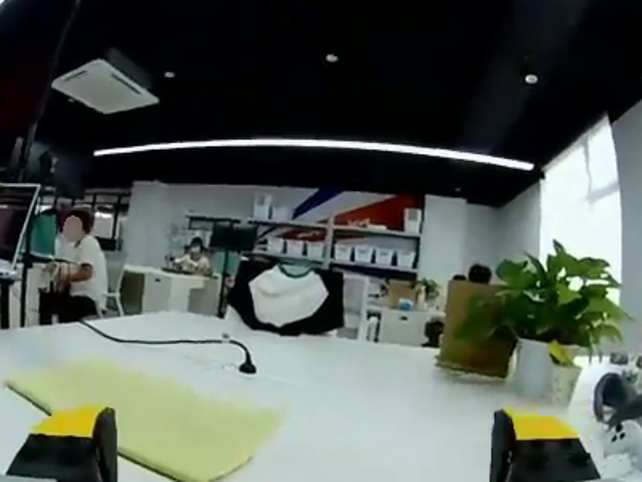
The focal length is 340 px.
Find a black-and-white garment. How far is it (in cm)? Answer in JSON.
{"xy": [278, 298], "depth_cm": 134.9}
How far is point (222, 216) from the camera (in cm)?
577.5
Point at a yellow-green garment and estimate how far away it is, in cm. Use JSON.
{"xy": [182, 434], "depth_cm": 35.9}
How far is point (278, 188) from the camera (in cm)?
575.7
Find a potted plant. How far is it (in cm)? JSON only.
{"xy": [552, 306], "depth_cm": 58.3}
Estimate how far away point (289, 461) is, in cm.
34.1
